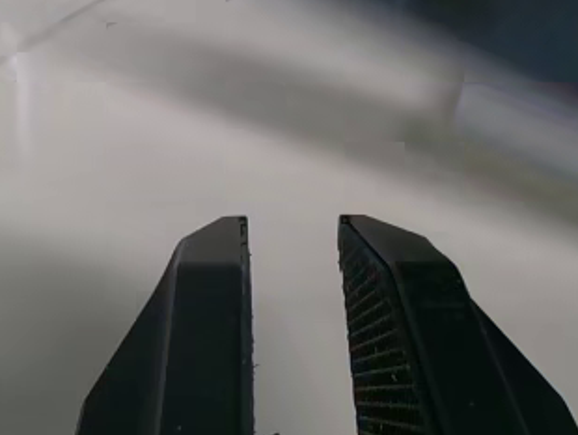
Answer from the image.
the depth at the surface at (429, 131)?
21.9 cm.
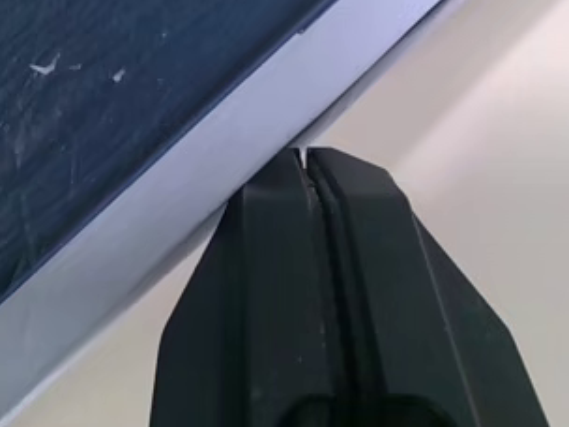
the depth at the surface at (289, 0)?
9.1 cm.
